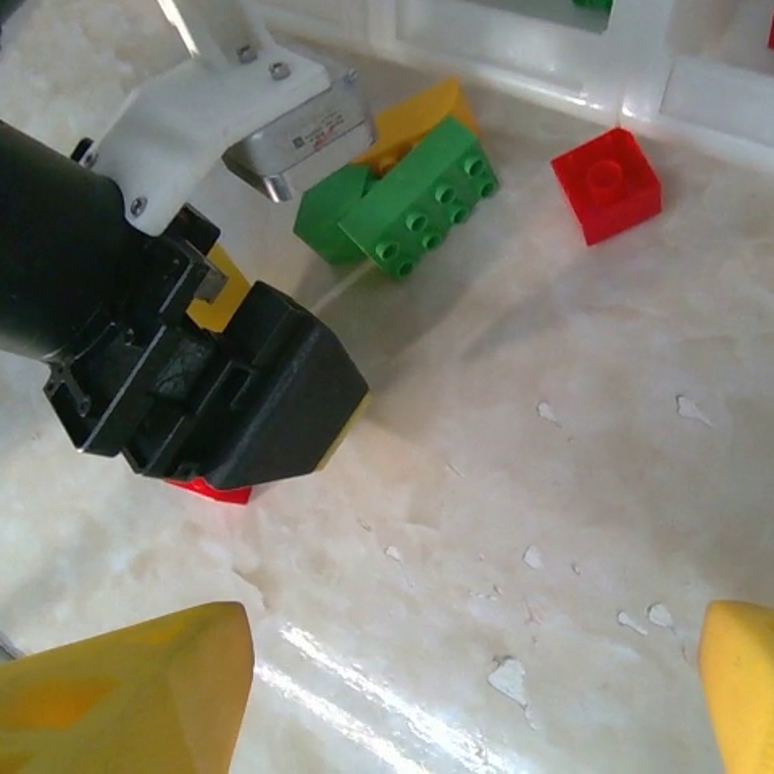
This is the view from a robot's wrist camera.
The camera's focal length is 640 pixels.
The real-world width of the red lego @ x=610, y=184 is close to 3.1 centimeters.
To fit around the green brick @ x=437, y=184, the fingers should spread 3.3 centimeters.
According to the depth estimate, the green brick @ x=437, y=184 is 25.2 centimeters from the camera.
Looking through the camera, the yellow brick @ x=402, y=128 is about 26.1 centimeters away.
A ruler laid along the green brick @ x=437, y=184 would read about 6.2 centimeters.
